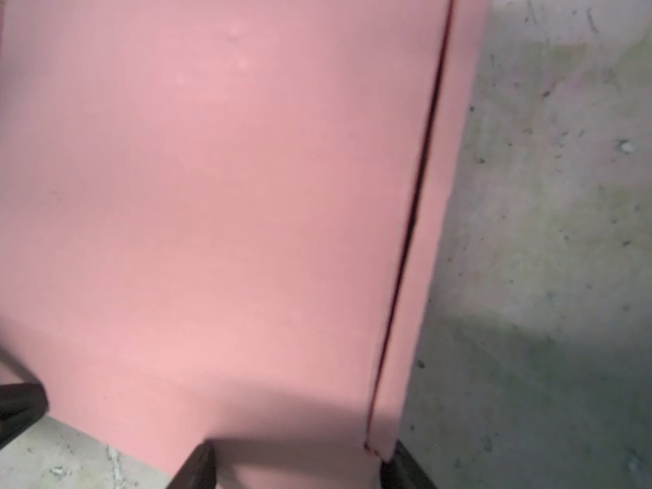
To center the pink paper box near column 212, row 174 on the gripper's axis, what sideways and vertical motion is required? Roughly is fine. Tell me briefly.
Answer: 20 mm to the left and 70 mm up, roughly.
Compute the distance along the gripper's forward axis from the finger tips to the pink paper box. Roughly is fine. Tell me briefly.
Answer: Still 25 mm.
